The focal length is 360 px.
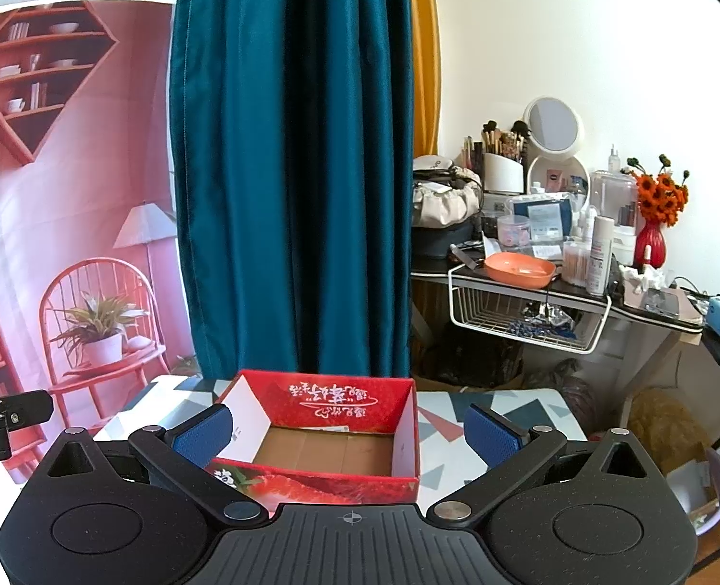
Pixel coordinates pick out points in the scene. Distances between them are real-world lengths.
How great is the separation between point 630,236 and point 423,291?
68.4 cm

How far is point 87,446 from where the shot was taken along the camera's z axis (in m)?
0.062

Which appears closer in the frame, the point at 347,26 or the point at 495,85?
the point at 347,26

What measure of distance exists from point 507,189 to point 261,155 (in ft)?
2.307

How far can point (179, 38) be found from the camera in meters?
0.461

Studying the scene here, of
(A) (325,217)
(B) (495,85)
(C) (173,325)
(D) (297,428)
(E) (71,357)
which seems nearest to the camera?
(D) (297,428)

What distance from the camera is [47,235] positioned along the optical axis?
0.704 m

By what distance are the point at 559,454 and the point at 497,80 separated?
1201 millimetres

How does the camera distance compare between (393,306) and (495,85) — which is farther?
(495,85)

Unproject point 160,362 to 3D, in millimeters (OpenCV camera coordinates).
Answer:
(-675, 227, 1060)

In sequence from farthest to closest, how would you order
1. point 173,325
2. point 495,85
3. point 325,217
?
point 173,325 > point 495,85 > point 325,217

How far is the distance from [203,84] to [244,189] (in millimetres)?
225

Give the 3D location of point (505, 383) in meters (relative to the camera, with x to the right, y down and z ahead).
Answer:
(0.452, 0.274, 1.012)

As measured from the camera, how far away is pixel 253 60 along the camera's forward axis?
490 mm

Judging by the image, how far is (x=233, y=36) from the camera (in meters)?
0.463

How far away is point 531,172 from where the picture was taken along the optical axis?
3.173ft

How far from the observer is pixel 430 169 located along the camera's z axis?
792 mm

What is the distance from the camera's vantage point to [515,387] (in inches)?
40.75

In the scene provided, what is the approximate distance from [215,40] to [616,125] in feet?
3.550

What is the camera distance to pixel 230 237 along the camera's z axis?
63.4 centimetres

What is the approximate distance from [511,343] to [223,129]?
1.014m

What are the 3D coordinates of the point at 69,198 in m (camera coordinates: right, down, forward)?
(-0.819, -0.289, 0.741)

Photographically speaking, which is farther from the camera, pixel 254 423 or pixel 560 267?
pixel 560 267
